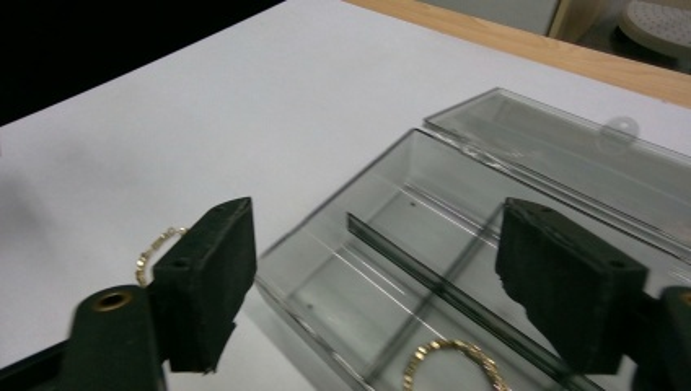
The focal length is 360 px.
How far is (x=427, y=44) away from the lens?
0.36 m

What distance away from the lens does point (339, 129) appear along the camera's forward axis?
27.7 centimetres

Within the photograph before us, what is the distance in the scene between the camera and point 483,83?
30.7 centimetres

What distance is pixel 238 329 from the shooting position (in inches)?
7.03

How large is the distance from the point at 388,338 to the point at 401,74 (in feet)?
0.78

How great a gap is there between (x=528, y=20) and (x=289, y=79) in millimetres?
1258

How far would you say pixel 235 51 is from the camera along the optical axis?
374 millimetres

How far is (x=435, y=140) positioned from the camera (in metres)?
0.20

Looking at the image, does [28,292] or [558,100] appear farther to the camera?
[558,100]

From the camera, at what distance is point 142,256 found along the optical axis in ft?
0.69

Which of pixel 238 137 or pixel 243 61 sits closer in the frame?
pixel 238 137

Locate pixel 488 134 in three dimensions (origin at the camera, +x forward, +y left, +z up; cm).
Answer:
(22.0, -8.9, 3.8)

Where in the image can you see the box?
[455, 237]

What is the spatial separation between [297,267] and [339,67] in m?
0.23

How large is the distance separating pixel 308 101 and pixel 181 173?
0.390 feet

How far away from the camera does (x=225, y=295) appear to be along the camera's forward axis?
77 mm

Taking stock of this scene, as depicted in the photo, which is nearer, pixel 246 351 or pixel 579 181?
pixel 246 351

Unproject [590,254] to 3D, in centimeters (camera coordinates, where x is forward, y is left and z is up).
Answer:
(6.9, -4.8, -1.2)
